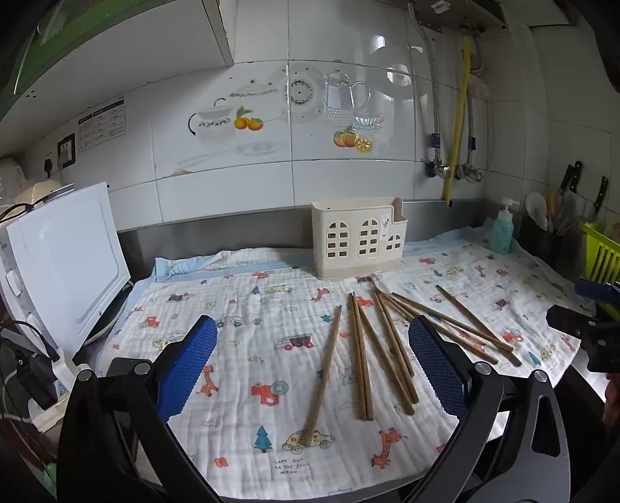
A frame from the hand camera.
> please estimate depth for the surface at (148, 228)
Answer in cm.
48.4cm
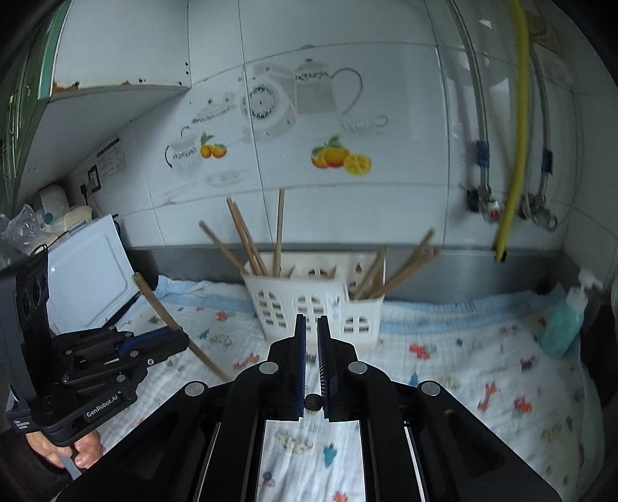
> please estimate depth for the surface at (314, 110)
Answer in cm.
33.1cm
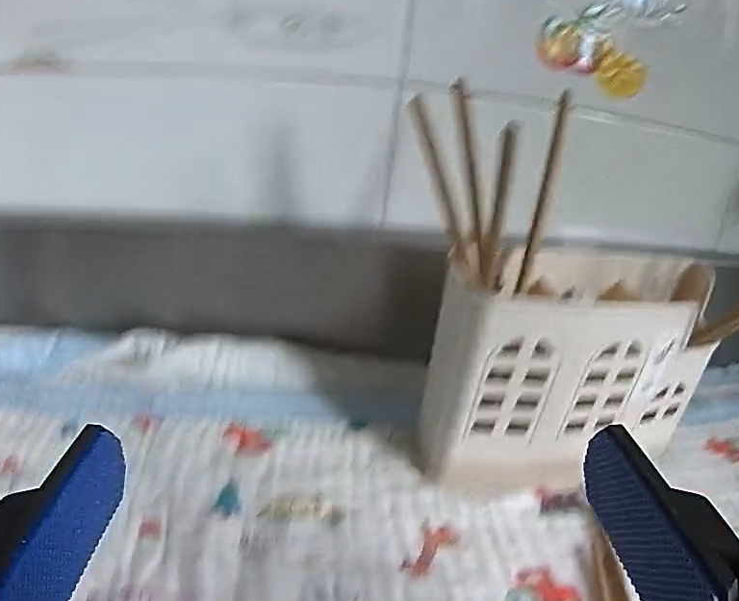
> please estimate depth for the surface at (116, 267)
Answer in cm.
41.1cm
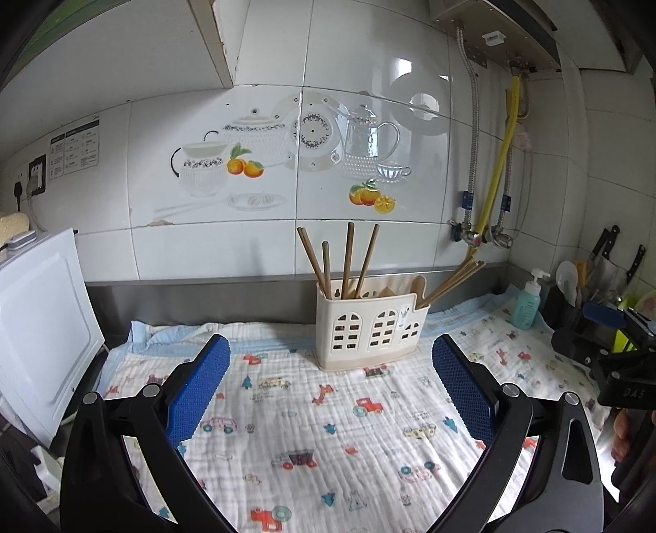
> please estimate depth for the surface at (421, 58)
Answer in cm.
38.9cm
